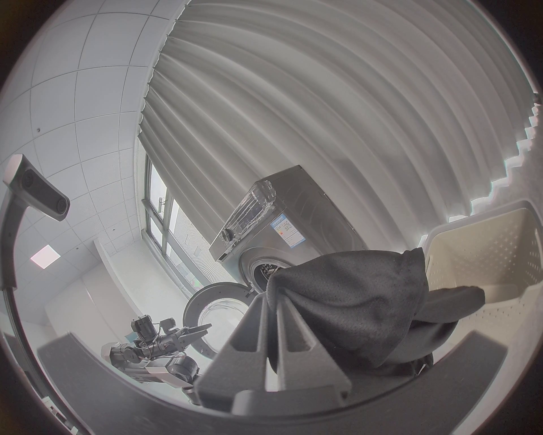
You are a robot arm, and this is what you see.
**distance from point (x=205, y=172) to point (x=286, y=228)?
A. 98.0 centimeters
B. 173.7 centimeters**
A

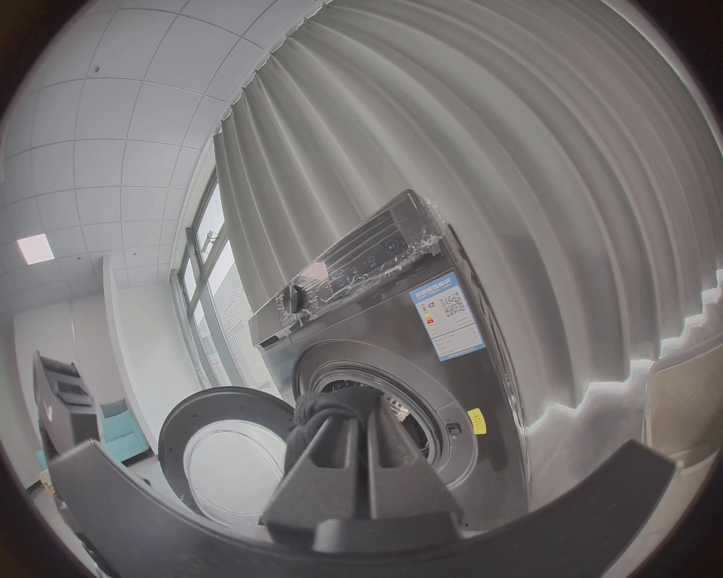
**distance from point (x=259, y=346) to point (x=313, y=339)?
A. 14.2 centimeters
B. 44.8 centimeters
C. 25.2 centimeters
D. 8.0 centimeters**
C

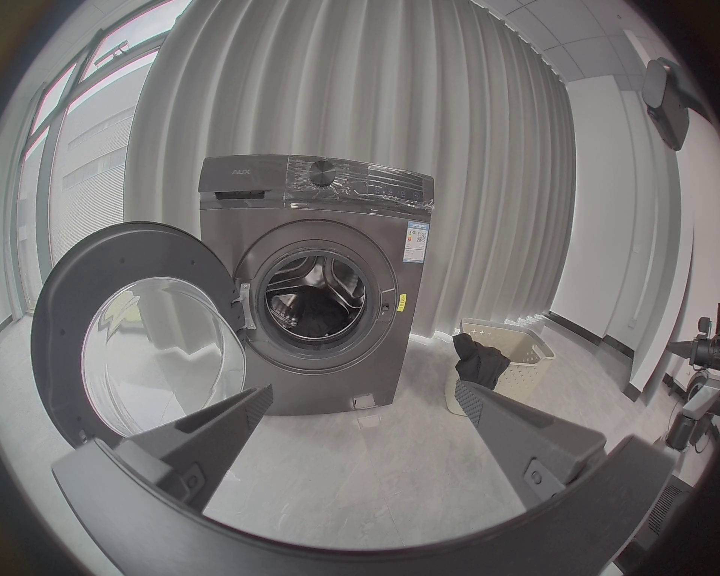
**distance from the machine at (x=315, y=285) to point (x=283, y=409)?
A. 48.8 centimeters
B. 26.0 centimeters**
A

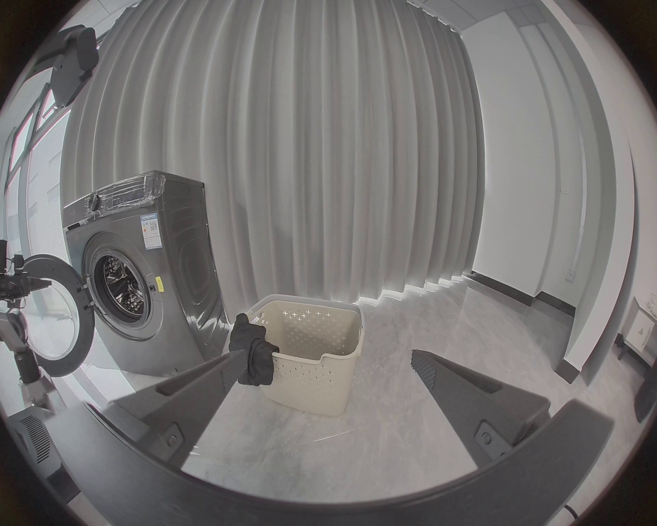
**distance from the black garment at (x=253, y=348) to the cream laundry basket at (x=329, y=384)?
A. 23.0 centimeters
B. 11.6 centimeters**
A

